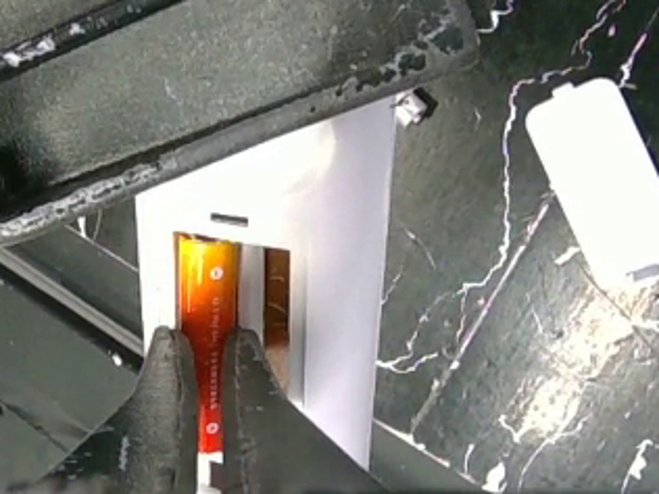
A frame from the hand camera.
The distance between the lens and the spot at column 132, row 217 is thirteen inches.
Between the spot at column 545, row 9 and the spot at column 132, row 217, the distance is seven inches.
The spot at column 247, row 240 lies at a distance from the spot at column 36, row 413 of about eleven inches.
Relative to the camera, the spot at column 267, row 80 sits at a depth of four inches.
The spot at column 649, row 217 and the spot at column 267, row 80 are seven inches apart.
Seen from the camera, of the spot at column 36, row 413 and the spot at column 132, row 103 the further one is the spot at column 36, row 413.
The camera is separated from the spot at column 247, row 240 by five inches.
